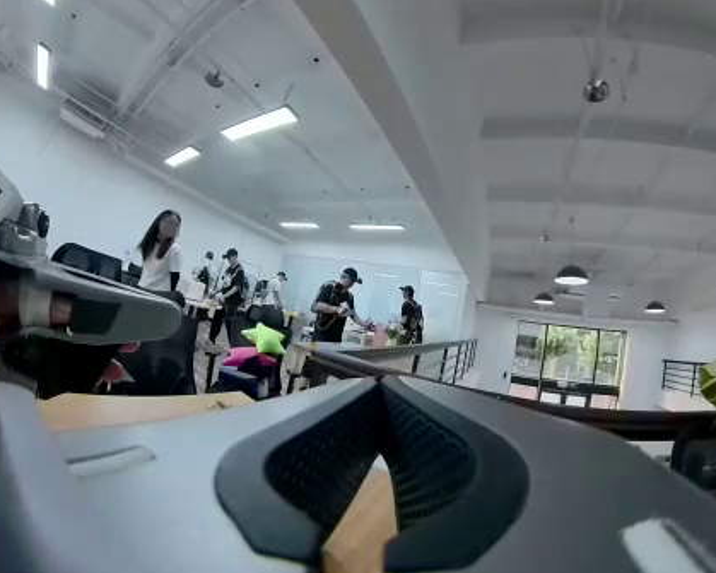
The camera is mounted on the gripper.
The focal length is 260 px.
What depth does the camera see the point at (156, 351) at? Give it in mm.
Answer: It's about 1205 millimeters away.
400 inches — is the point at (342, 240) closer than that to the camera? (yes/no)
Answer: Yes
